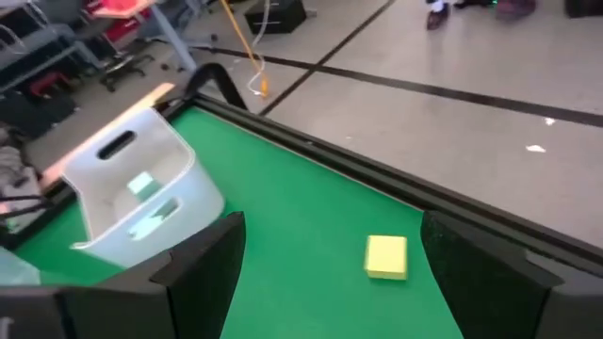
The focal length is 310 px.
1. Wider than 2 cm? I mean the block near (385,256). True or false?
True
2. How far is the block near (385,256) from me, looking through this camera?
240 mm
